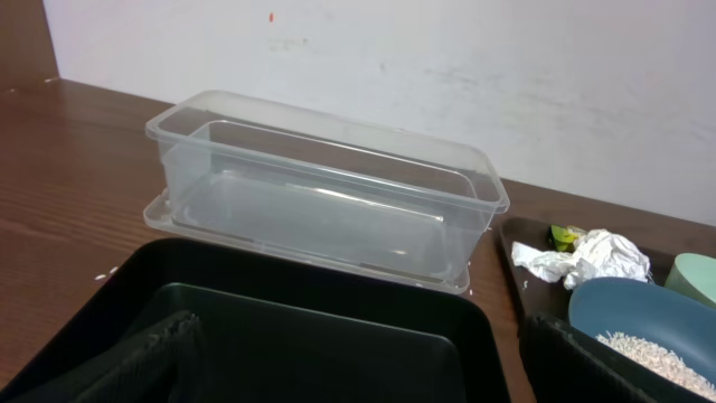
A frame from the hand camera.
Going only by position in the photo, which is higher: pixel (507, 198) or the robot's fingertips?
Pixel (507, 198).
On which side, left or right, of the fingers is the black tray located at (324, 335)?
left
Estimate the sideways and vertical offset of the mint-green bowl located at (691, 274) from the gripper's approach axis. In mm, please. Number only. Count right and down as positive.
346, 161
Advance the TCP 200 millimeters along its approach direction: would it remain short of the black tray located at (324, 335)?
No.
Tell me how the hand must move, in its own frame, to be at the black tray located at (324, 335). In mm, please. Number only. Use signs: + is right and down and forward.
-27, 144, 137
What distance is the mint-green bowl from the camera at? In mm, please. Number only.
375
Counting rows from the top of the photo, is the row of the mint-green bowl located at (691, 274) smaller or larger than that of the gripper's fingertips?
Smaller.
